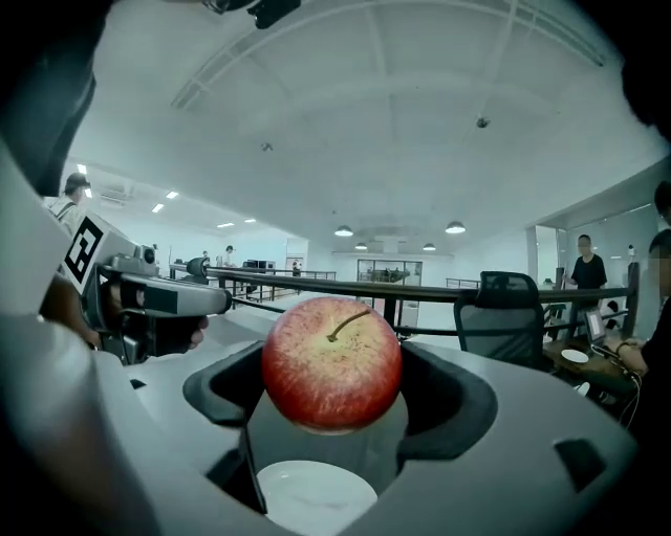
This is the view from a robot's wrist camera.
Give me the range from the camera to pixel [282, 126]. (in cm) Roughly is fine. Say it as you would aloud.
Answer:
Two hundred nineteen centimetres
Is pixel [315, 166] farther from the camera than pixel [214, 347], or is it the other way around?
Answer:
Pixel [315, 166]
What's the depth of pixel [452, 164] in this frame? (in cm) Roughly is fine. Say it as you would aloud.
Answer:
Two hundred sixty-one centimetres
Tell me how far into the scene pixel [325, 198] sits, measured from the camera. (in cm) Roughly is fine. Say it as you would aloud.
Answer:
Four hundred sixty-one centimetres
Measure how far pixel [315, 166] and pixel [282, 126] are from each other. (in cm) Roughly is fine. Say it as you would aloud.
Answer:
One hundred twenty-five centimetres
